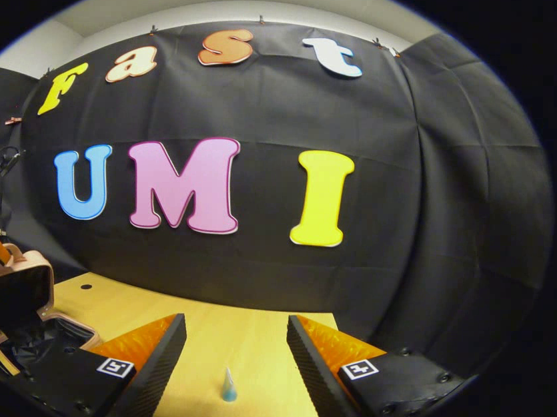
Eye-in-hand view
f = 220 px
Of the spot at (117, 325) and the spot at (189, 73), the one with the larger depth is the spot at (189, 73).
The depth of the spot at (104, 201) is 56.5cm.
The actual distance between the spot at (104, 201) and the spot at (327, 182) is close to 74.9cm.
